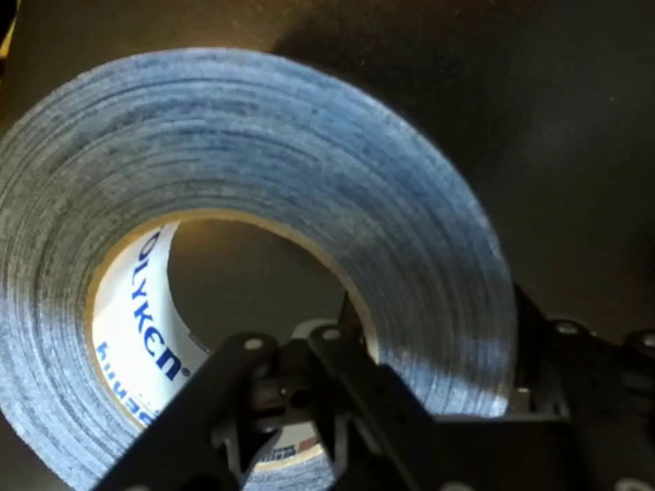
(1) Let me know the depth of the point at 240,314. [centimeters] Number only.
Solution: 28.4
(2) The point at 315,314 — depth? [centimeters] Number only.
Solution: 27.2
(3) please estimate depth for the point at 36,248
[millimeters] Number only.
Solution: 141
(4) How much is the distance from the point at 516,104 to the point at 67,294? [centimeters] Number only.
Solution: 18.1
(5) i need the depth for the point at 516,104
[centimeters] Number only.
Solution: 20.8
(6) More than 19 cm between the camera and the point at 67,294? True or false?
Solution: False.
